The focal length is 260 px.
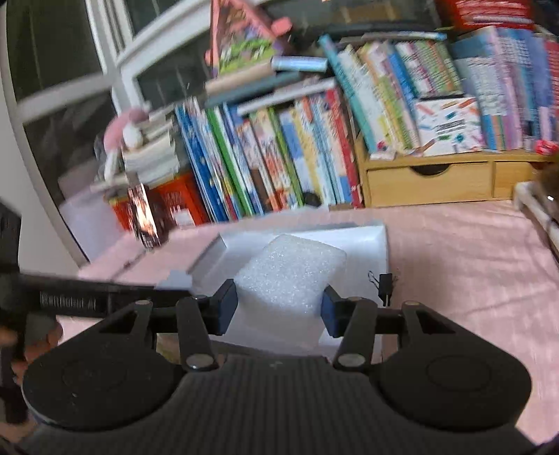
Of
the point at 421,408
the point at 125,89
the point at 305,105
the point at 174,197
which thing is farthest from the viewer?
the point at 125,89

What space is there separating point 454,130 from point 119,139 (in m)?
0.769

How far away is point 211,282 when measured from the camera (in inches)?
16.45

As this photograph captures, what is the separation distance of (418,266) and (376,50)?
0.380 meters

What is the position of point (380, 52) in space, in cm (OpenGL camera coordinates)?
(19.1, 31.2, -37.6)

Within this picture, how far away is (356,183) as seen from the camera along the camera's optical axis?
473 mm

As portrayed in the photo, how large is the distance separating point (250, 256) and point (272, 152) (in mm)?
223

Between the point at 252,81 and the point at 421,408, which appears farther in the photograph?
the point at 252,81

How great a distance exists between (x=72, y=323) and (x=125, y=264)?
20.6 centimetres

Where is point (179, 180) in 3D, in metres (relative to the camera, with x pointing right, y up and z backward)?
(-0.224, 0.097, -0.569)

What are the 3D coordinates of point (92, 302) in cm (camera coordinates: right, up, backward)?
(-10.2, -4.4, -11.4)

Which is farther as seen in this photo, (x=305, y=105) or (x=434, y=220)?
(x=305, y=105)

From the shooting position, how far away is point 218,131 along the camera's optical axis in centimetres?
53.0

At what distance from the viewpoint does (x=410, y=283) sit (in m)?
0.290

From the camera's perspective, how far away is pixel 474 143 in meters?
0.343

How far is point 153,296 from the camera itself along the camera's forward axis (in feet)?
0.457

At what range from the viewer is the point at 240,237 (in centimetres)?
48.1

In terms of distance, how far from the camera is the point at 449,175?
0.376 meters

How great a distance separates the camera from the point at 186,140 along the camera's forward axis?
542 millimetres

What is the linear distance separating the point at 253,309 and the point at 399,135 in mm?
459

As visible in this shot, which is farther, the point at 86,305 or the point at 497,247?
the point at 497,247

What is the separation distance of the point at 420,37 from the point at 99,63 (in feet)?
3.324

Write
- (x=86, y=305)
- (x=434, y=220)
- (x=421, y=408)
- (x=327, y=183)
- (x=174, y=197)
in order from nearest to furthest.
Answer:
(x=421, y=408) < (x=86, y=305) < (x=434, y=220) < (x=327, y=183) < (x=174, y=197)
